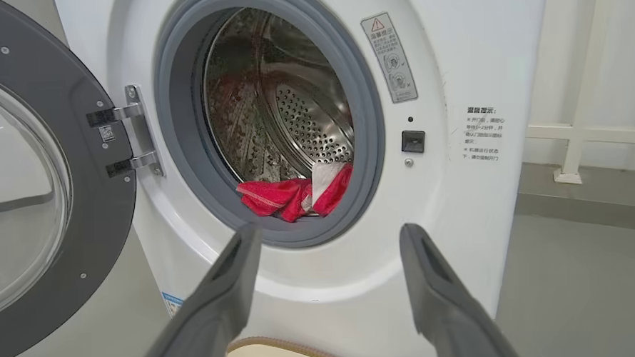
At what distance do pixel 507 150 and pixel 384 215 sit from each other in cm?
14.8

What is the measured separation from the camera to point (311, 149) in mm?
853

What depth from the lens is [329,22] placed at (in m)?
0.348

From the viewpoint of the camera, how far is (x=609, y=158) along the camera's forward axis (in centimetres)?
115.9

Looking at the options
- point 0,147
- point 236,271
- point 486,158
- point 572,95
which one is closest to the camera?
point 236,271

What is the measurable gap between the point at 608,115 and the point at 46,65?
4.637 feet

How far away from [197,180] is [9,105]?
235 millimetres

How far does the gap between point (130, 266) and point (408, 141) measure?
1.003 m

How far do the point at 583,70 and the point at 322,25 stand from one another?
100.6cm

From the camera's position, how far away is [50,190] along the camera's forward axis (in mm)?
436

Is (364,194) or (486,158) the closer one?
(486,158)

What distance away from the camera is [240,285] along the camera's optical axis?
82 mm

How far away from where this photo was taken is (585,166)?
1.199 m

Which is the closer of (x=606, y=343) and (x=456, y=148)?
(x=456, y=148)

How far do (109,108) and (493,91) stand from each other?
0.479 m

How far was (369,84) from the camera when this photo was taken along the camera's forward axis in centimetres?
35.3

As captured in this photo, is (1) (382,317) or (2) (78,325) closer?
(1) (382,317)

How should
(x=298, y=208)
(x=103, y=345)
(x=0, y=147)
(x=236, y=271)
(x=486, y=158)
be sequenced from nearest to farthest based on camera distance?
(x=236, y=271) → (x=486, y=158) → (x=0, y=147) → (x=298, y=208) → (x=103, y=345)

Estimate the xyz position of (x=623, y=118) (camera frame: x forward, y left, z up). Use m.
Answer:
(1.073, -0.953, 0.189)

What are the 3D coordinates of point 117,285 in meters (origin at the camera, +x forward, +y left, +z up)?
(0.958, 0.565, -0.303)

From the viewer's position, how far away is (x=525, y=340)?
0.647 m

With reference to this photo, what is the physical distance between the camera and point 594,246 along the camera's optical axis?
0.900 m

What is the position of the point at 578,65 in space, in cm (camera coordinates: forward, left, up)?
(107.1, -79.9, 34.6)
